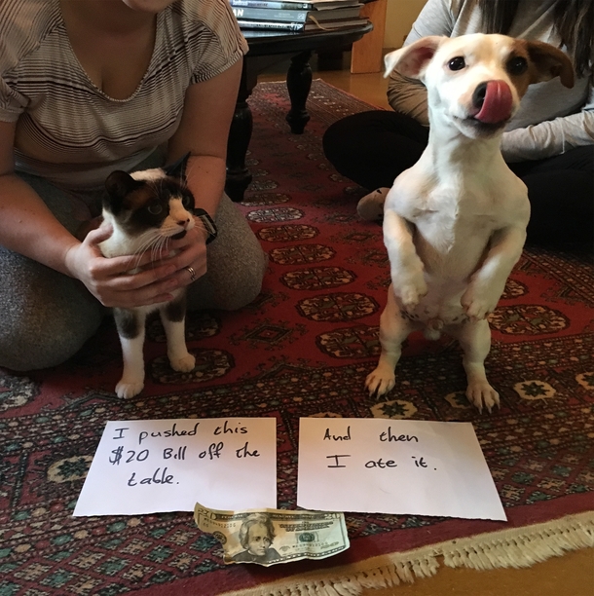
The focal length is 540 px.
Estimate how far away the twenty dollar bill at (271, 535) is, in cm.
74.6
